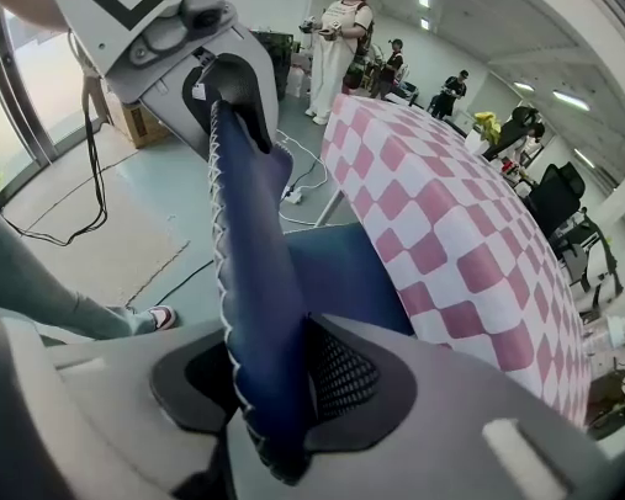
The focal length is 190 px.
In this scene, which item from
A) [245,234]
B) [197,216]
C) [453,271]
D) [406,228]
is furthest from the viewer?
[197,216]

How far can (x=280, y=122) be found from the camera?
1.641 m

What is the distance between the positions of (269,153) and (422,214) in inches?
12.04

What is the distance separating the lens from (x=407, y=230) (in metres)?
0.373

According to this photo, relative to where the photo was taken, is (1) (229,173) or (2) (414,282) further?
(2) (414,282)

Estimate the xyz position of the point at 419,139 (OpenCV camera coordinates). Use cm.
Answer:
(26.9, -25.8, 37.8)

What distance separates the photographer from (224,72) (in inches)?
3.90

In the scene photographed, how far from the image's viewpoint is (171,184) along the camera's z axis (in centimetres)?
96.3

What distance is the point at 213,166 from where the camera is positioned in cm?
9.8

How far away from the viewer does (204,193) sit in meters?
0.996

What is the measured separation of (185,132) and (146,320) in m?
0.813

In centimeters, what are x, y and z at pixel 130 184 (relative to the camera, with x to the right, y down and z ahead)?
(-124.2, -42.0, 86.2)

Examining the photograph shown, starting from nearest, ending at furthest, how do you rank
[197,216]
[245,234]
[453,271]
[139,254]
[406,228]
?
[245,234]
[453,271]
[406,228]
[139,254]
[197,216]

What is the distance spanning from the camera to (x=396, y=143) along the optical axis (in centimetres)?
33.7

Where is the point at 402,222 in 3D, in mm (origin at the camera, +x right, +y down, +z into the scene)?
(193, -55, 379)

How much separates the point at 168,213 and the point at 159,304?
528mm

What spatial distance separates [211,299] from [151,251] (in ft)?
1.396

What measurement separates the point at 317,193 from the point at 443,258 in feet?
3.404

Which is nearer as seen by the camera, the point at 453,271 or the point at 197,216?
the point at 453,271

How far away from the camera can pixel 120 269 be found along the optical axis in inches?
25.75

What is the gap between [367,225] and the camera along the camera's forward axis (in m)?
0.486

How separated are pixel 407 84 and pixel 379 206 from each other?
6492 mm

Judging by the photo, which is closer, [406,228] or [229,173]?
[229,173]
